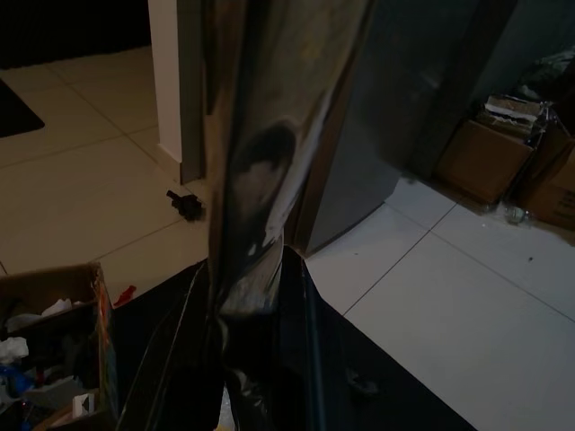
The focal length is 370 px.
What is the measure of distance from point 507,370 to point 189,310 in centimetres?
98.8

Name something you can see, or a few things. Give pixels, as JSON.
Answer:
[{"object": "silver broom handle", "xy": [260, 134]}]

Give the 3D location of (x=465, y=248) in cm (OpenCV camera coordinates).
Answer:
(53.5, 11.9, 109.5)

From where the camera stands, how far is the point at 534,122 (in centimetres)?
114.8

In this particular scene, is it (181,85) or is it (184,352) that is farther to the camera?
(181,85)

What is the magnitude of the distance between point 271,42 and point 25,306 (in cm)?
80.8

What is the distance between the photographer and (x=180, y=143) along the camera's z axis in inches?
41.38

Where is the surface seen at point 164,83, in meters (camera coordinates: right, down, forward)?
(-0.347, -0.346, 0.989)

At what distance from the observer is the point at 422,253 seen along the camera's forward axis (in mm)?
1046

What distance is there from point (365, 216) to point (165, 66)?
2.333 ft

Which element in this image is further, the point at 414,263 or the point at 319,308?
the point at 414,263

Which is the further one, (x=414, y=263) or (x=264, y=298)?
(x=414, y=263)

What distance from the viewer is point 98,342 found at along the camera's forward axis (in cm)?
64.9

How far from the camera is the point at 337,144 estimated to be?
2.495 ft

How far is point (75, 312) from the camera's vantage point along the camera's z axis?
2.113ft

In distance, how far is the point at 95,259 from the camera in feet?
2.862

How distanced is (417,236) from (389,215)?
4.39 inches

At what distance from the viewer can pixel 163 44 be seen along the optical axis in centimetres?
92.7
